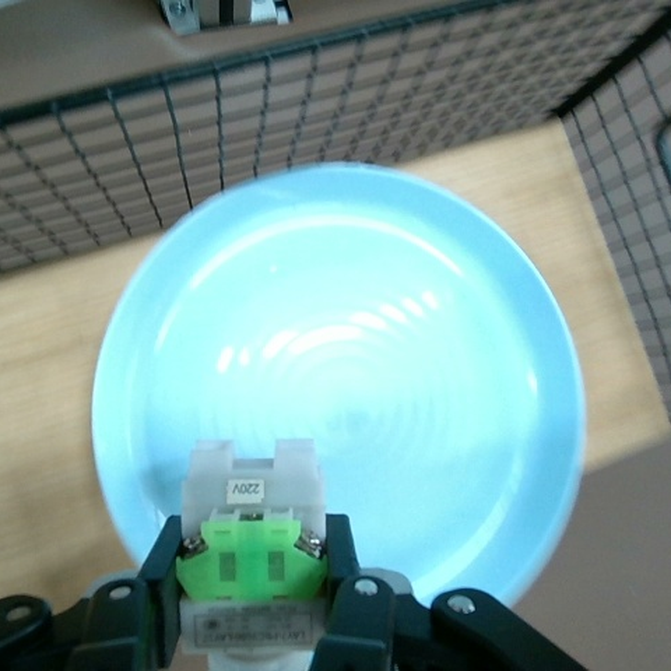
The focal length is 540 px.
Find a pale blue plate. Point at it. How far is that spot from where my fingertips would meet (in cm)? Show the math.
Where the fingertips would meet: at (258, 546), depth ≈ 16.4 cm
Pale blue plate: at (341, 306), depth ≈ 21.9 cm
Ahead = object depth − fingertip depth = 21.9 − 16.4 = 5.5 cm
Right of the fingertips ≈ 3.0 cm
Down from the fingertips ≈ -7.6 cm
Total distance = √(ahead² + right² + down²) = √(5.5² + 3.0² + (-7.6)²) = 9.8 cm
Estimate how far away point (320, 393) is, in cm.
21.6
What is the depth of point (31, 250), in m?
0.198
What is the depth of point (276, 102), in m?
0.152
